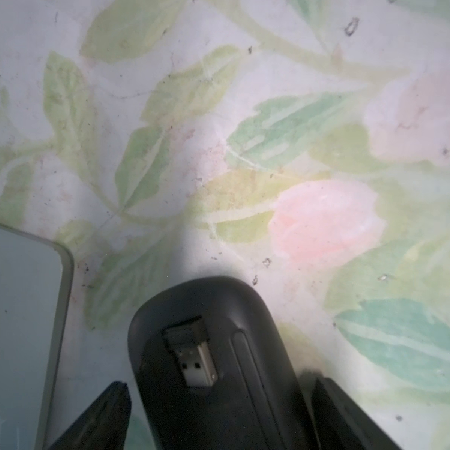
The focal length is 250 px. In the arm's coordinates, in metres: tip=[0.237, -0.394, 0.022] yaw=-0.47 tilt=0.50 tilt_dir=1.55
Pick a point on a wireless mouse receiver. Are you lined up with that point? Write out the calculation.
Wireless mouse receiver: pixel (193, 357)
Going straight down, the gripper lands at: (221, 384)
Gap right in the image ≈ -0.004 m
Gap up in the image ≈ 0.018 m
Image right, in the arm's axes = (cos(yaw), sin(yaw)) = (cos(-0.47), sin(-0.47)) = (0.892, -0.453)
Image up, in the arm's axes = (-sin(yaw), cos(yaw)) = (0.453, 0.892)
Move = gap right × image right + gap up × image up = -0.004 × (0.892, -0.453) + 0.018 × (0.453, 0.892) = (0.005, 0.018) m
Target = tip + move = (0.237, -0.394) + (0.005, 0.018) = (0.242, -0.376) m
Distance to move = √(0.005² + 0.018²) = 0.019 m
Lined up (within 0.02 m)? 0.019 < 0.02, so yes
